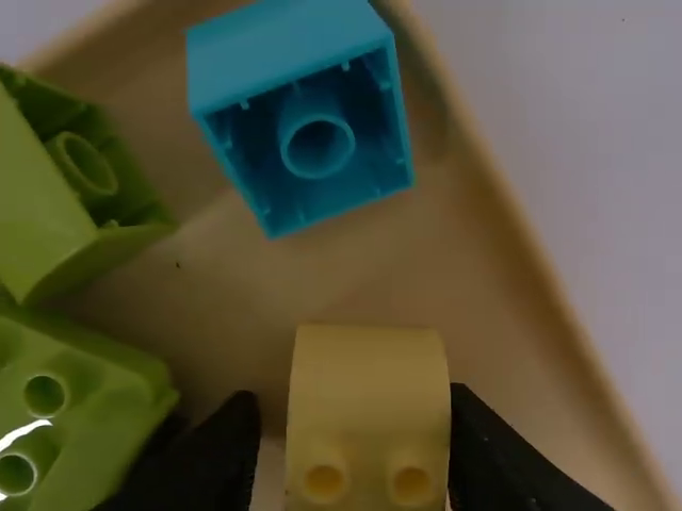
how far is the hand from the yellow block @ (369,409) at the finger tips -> My estimate: 1.3cm.
